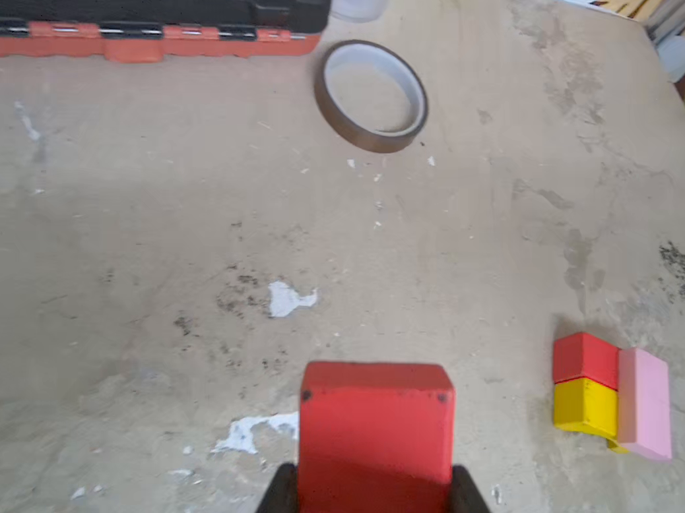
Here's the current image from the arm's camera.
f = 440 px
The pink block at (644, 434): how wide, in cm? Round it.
roughly 3 cm

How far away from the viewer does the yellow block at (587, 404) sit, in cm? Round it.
roughly 29 cm

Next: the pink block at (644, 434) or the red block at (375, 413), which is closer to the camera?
the red block

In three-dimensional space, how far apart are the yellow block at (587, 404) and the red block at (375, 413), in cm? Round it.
roughly 26 cm

